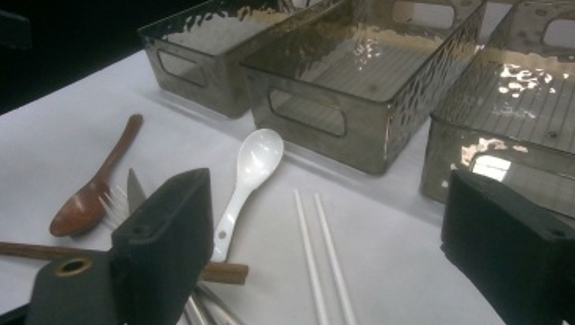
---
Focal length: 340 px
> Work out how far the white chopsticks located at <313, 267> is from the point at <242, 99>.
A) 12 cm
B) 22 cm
B) 22 cm
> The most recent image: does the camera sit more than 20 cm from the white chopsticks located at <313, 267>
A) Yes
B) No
A) Yes
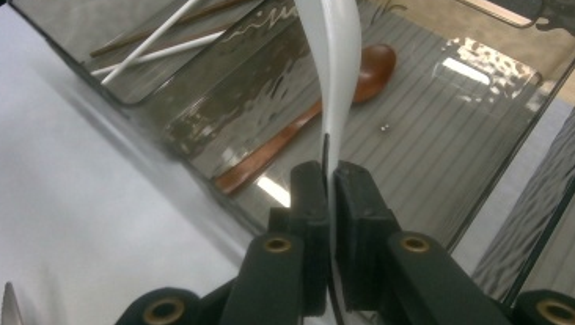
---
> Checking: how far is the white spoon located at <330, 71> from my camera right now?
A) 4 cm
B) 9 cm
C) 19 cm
B) 9 cm
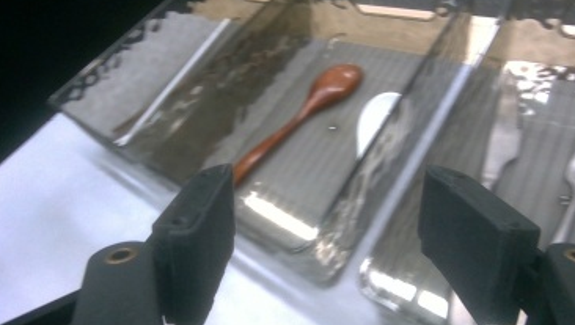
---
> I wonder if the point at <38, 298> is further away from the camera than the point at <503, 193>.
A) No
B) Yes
B) Yes
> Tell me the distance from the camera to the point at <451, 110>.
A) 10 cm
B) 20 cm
B) 20 cm
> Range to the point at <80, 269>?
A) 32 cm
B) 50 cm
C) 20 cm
A) 32 cm
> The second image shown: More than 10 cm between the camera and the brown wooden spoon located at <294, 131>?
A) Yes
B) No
A) Yes
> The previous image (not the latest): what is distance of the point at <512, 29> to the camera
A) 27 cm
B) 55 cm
A) 27 cm
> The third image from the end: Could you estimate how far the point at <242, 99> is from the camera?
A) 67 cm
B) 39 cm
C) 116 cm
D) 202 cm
B) 39 cm
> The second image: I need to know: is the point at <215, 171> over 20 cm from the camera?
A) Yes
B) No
A) Yes
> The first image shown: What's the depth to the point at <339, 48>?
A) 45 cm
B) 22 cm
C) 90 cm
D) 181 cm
A) 45 cm
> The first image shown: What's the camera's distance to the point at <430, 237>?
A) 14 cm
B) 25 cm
B) 25 cm
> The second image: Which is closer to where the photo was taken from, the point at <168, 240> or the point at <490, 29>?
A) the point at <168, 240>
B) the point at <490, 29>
A) the point at <168, 240>
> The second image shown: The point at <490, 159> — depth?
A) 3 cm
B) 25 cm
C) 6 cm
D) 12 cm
B) 25 cm
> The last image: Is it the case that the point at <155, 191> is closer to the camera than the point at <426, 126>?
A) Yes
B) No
B) No
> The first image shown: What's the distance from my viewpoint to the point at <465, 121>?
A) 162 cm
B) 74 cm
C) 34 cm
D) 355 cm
C) 34 cm
